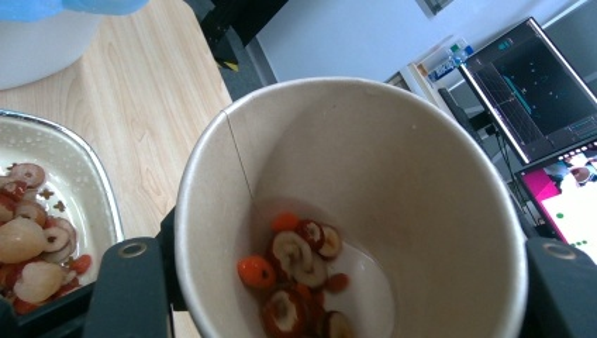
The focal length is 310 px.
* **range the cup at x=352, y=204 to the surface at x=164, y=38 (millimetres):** 491
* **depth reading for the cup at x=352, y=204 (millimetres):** 132
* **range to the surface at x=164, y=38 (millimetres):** 494
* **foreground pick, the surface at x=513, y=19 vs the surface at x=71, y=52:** surface at x=71, y=52
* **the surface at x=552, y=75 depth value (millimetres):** 1376
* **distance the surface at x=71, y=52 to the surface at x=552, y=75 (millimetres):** 1775
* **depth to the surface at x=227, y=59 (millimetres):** 1646
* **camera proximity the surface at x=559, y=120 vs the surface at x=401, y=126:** surface at x=401, y=126
